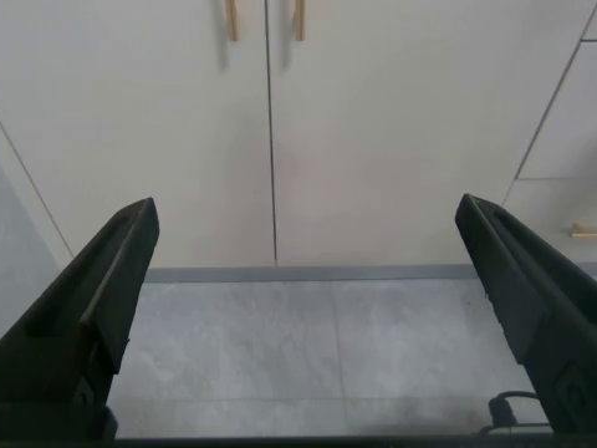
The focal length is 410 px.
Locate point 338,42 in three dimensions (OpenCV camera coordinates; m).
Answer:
(0.054, -0.243, 0.545)

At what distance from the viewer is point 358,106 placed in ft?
2.008

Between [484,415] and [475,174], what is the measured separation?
45.6cm

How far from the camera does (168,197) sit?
2.322 ft

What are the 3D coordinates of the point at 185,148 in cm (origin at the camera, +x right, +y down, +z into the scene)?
(-18.1, -12.1, 64.3)

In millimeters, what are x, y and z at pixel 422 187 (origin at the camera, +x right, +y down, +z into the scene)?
(221, -66, 730)

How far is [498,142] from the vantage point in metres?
0.670

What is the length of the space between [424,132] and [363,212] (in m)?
0.186

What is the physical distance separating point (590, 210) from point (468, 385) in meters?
0.414

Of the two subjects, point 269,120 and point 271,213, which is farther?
point 271,213

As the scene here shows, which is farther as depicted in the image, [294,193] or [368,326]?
[368,326]

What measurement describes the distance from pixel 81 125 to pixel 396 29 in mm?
475

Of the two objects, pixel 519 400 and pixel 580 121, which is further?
pixel 519 400

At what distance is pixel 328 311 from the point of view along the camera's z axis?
3.030 feet

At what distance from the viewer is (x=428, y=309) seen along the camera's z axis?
0.928m

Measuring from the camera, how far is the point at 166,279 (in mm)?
952

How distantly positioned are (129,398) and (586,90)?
95.0 cm

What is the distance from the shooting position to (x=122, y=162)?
2.128ft

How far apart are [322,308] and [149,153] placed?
0.513 metres

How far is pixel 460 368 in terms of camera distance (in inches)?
32.84

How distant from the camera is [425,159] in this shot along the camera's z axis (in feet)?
2.260
